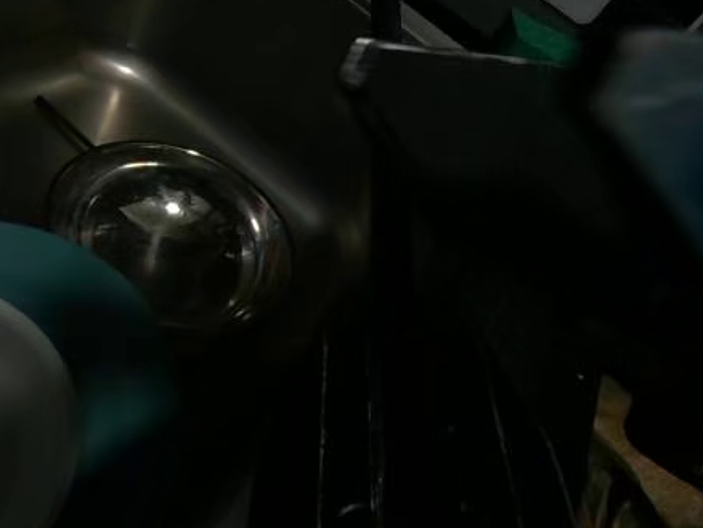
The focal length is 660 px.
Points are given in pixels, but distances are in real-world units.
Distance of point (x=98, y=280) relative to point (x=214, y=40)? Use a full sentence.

Going straight from point (x=214, y=40) to point (x=98, y=280) covers 26.6 centimetres.

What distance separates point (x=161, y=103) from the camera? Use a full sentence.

The range from the camera to point (x=161, y=103) is 55.8 centimetres.

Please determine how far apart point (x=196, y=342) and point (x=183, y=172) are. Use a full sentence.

The direct distance between point (x=196, y=342) and point (x=183, y=172) works out to 12.2 centimetres.

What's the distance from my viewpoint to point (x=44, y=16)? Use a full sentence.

Point (x=44, y=16) lies at roughly 49.2 centimetres from the camera.

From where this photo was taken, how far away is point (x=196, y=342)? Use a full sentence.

From where the picture was taken, point (x=196, y=342) is about 45.0 centimetres away.

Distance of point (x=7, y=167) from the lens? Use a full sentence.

Point (x=7, y=167) sits 46.2 centimetres from the camera.

